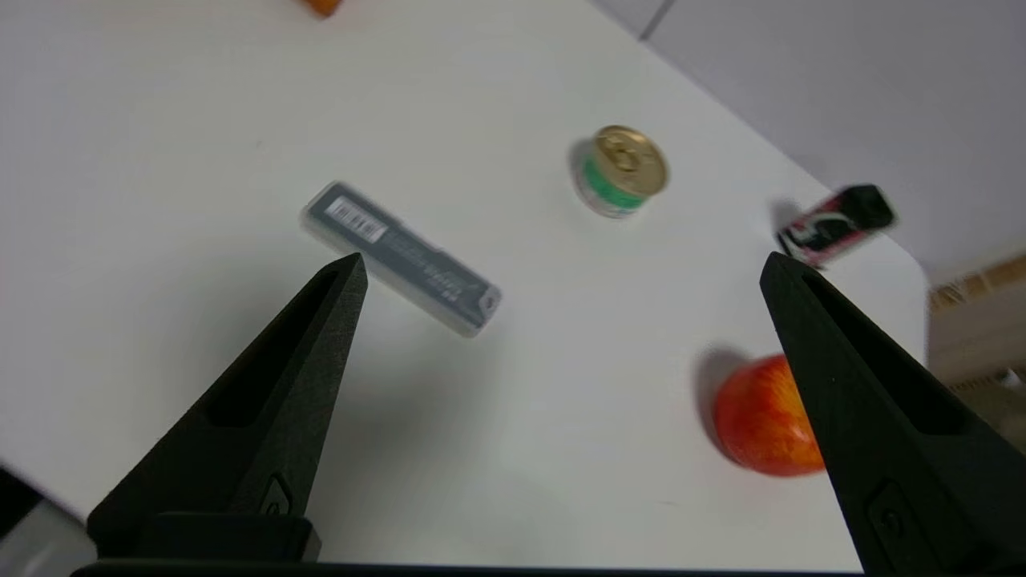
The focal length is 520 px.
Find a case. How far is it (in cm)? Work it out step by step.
Position in the image: (400, 257)
Edge pixels: (312, 197), (491, 318)
Apparent size = √((491 − 312)² + (318 − 197)²) = 216 px
Physical size ≈ 12.7 cm
Distance = focal length × physical size ÷ apparent size = 520 × 12.7 ÷ 216 = 30.6 cm
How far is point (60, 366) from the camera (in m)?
0.240
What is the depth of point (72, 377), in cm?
23.9
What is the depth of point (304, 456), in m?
0.085
